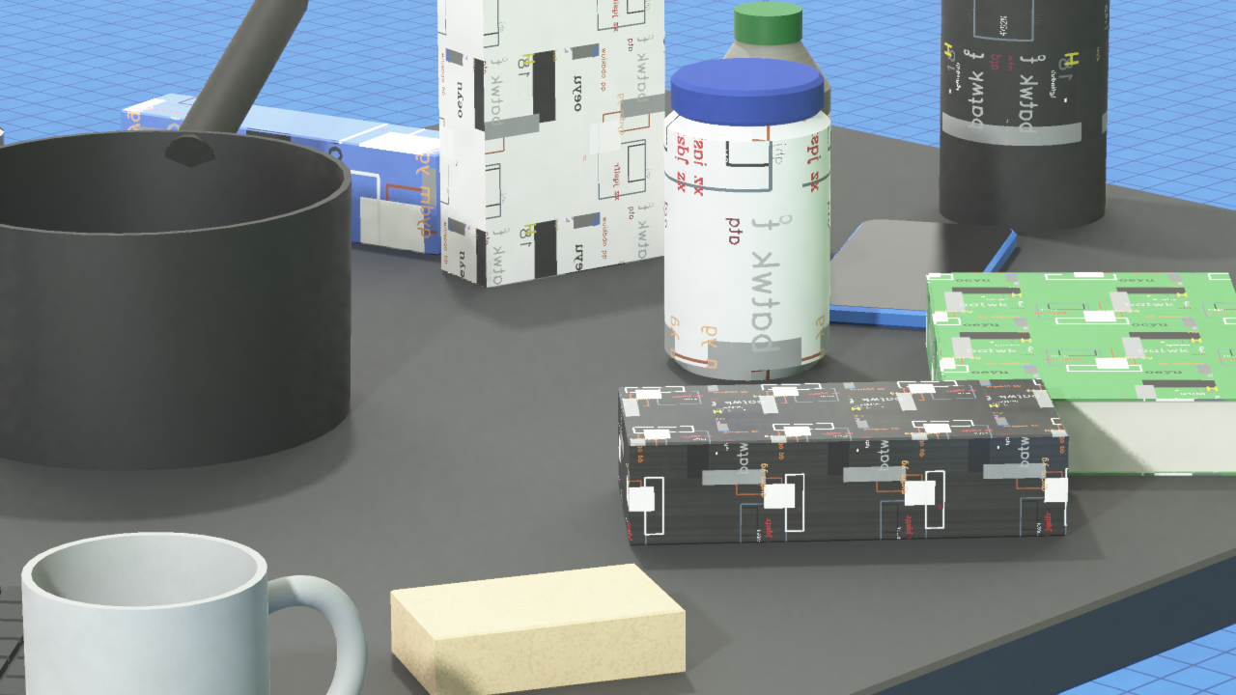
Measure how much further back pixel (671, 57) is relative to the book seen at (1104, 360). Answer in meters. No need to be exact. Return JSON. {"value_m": 3.9}
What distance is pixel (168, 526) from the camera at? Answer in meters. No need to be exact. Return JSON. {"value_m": 2.0}
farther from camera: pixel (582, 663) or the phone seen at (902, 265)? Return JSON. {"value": "phone seen at (902, 265)"}
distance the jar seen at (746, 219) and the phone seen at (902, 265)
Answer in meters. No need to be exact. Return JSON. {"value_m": 0.2}
